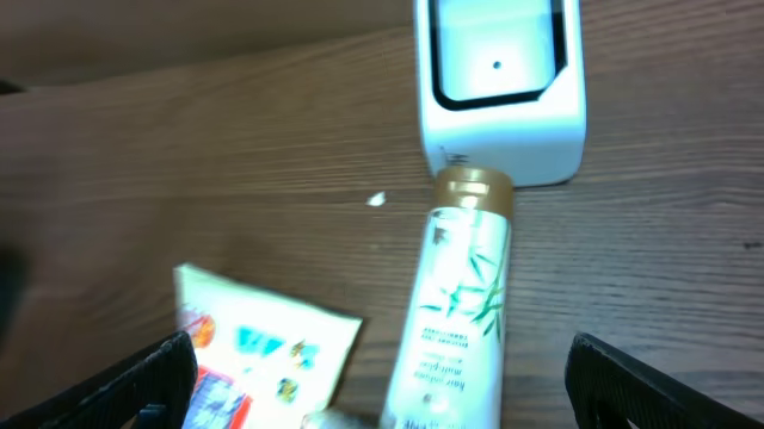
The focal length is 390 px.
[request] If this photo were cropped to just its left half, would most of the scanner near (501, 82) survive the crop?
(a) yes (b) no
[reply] (b)
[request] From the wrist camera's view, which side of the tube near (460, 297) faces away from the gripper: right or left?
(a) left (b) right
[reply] (b)
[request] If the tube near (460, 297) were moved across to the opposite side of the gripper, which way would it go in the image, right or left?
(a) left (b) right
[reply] (a)
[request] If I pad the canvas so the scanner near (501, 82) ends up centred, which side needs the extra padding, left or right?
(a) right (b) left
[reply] (a)
